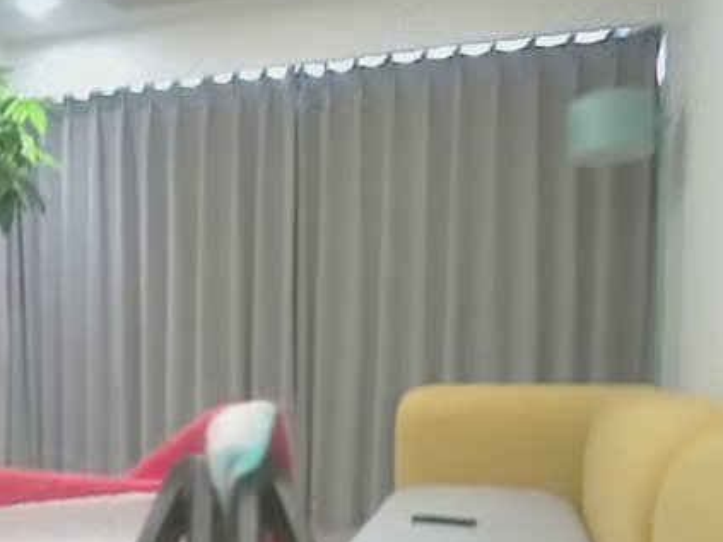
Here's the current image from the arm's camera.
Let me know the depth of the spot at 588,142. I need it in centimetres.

The depth is 323.6 cm.

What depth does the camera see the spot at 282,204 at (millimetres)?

3927 mm or so.

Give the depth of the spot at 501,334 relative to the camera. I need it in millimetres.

3719 mm or so.

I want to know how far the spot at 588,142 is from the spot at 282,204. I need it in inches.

The distance is about 52.7 in.

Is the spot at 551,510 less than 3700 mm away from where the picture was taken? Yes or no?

Yes

